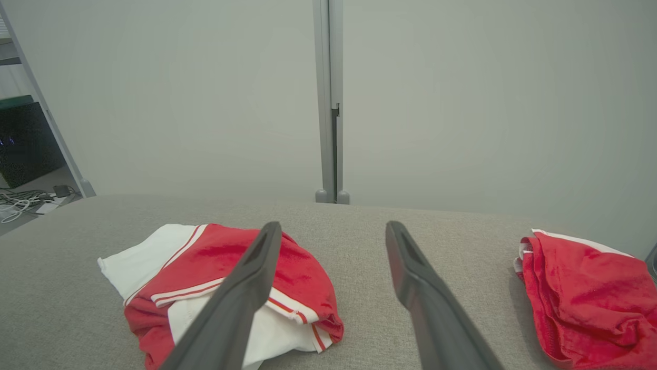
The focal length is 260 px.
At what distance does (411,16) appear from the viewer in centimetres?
61.0

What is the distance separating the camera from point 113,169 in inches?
38.36

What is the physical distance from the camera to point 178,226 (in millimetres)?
399

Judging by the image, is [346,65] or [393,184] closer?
[346,65]

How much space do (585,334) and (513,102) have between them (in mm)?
580

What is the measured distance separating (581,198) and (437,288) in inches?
35.74

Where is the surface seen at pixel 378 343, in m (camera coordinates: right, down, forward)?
(0.047, 0.151, 0.236)

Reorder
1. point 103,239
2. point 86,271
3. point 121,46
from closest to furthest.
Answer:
point 86,271
point 103,239
point 121,46

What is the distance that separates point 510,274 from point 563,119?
1.761 ft

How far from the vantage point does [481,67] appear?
622 mm

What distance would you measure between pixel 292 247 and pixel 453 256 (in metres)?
0.23

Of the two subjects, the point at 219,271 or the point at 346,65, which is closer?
the point at 219,271

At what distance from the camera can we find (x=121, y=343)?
0.24 meters

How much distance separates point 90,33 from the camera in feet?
2.50

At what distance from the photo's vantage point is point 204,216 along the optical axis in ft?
1.53

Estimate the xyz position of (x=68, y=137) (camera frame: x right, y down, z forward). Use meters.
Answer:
(-0.966, -0.177, 0.943)

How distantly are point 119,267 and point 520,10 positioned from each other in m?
0.87

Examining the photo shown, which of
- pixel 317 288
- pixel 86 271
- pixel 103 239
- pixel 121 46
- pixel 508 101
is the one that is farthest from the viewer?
pixel 121 46

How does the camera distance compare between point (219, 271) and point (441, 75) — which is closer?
point (219, 271)

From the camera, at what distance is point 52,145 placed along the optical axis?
168.3 cm

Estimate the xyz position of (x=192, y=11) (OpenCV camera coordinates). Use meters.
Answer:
(-0.355, -0.451, 0.694)

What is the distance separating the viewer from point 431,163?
74.0 cm

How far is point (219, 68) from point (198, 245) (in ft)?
2.06
